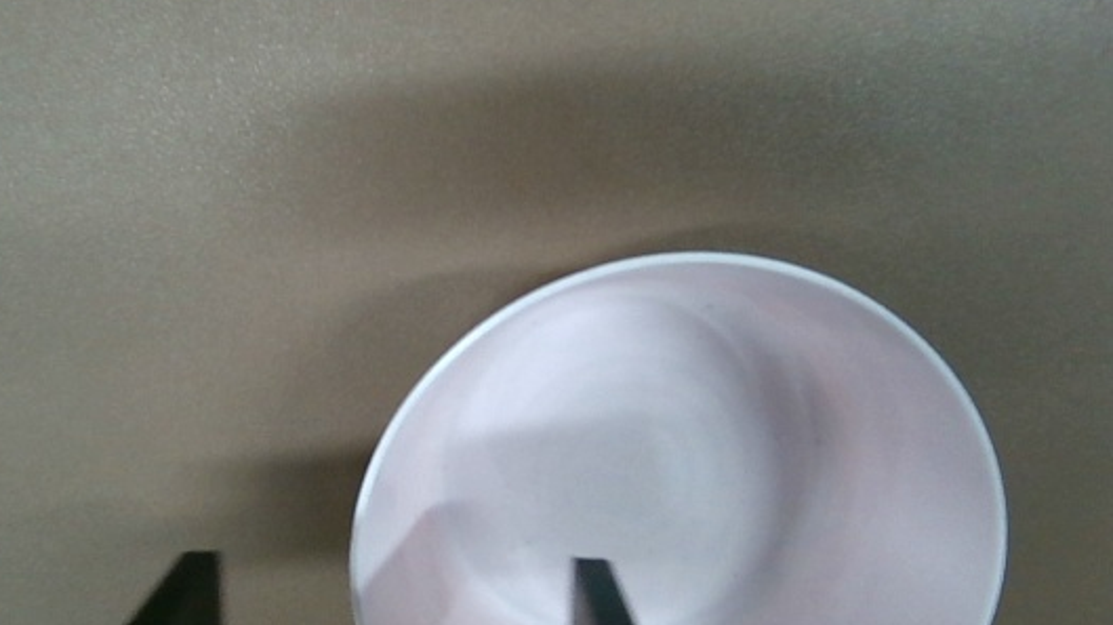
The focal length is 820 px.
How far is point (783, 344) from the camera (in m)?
0.175
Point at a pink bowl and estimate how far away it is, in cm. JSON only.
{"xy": [693, 474], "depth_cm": 18.7}
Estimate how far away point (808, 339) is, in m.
0.169
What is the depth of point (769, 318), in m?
0.172
